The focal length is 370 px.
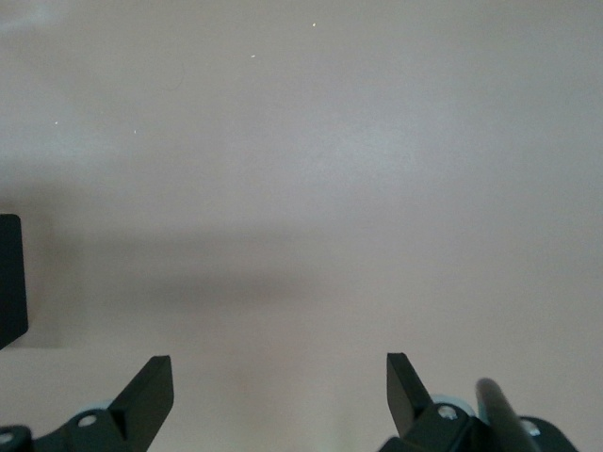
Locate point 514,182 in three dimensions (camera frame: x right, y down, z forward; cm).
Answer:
(36.4, -7.8, 62.5)

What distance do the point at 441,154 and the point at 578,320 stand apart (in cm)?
39.5

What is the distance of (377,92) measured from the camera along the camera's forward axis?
61.0 centimetres

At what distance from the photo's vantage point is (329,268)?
649mm

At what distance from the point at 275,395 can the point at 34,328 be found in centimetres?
46.6

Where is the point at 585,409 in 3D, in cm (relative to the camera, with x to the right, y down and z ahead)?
(52.5, 33.9, 67.4)

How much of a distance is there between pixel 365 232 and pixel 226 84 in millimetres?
346

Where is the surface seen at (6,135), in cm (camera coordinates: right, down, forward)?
(-51.8, -16.1, 62.8)

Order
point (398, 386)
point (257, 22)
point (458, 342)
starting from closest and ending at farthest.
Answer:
point (398, 386) → point (257, 22) → point (458, 342)

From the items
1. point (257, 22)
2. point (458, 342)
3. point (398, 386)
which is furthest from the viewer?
point (458, 342)

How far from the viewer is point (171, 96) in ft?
2.022

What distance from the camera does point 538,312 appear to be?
0.653 m

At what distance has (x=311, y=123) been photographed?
618 millimetres

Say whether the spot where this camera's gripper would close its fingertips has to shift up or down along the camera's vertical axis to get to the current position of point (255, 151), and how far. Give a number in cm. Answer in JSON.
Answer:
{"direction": "up", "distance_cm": 19.1}

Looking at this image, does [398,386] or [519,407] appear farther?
[519,407]

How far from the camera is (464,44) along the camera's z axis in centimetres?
59.8

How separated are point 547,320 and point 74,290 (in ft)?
2.831

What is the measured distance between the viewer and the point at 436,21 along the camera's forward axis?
59.4 centimetres

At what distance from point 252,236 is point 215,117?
0.215 meters

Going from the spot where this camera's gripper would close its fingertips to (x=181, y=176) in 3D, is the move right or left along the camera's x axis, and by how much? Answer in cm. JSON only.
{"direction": "left", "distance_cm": 20.2}

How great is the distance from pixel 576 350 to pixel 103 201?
2.938 ft

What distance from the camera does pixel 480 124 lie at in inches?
24.18

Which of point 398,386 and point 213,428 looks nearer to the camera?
point 398,386

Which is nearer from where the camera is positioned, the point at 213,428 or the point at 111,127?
the point at 111,127

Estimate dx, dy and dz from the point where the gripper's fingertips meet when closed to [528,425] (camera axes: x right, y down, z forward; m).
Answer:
(0.069, -0.008, -0.070)

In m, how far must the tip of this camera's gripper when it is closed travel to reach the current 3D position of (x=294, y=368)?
0.548

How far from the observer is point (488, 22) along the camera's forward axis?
0.593 m
